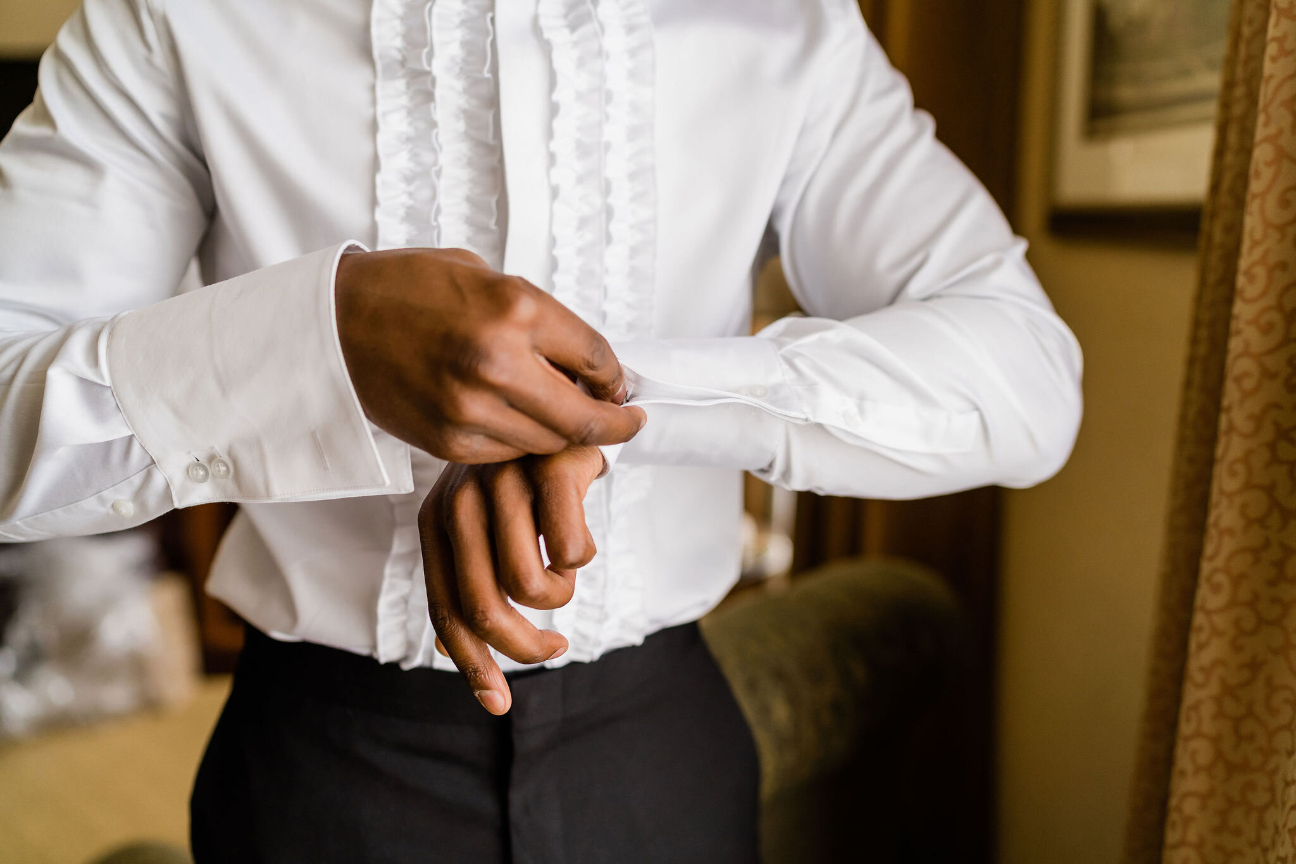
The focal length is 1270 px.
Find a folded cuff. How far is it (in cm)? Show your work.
Pixel: (252, 390)
Edge pixels: (117, 320), (412, 483)
Apparent span = √((412 − 117)² + (483 − 320)²) = 337 px
Actual span ≈ 13.0 cm
Depth = focal length × actual span / apparent span = 1270 × 13.0 / 337 = 49.0 cm
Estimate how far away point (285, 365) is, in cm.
47.7
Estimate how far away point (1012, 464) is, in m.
0.61
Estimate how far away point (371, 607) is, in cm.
60.8
